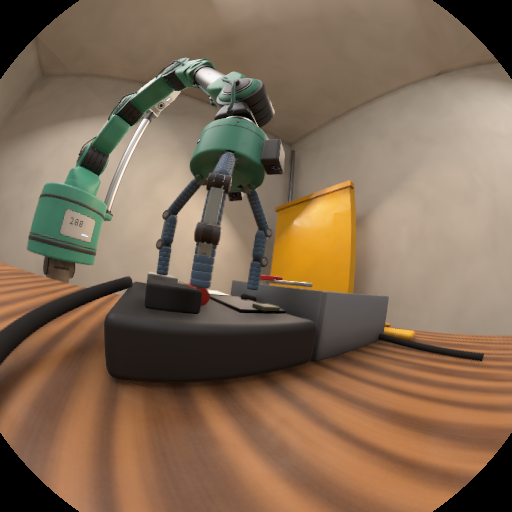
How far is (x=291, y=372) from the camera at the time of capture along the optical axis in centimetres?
16.7

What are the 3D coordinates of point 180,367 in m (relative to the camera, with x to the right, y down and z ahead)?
(-0.055, 0.082, 0.113)

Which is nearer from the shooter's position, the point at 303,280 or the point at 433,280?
the point at 433,280

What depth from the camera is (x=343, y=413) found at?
3.59 inches

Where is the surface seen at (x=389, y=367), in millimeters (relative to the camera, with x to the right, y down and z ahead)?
(165, 138, 161)

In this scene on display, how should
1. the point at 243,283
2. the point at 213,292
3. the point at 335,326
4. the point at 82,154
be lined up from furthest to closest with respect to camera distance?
the point at 82,154 → the point at 243,283 → the point at 213,292 → the point at 335,326

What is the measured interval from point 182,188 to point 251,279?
1492mm

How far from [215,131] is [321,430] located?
0.289 meters

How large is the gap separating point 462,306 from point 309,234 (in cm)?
115.2

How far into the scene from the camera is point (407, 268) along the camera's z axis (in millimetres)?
905

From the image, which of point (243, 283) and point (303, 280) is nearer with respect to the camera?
point (243, 283)

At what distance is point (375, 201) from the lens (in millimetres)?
1165

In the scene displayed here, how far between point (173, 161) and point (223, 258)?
996 mm

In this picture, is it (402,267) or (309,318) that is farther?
(402,267)

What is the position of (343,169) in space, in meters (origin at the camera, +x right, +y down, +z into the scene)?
(0.796, -0.787, 1.454)

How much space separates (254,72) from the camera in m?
1.150

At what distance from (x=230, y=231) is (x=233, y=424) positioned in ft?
5.444

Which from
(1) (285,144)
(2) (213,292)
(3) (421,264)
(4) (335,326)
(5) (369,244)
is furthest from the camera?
(1) (285,144)

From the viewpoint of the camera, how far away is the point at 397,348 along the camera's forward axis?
0.228m

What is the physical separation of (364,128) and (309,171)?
0.773 m

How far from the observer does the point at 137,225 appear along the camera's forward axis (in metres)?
1.246

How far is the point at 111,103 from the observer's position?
99.7 cm

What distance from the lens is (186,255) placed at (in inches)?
57.56
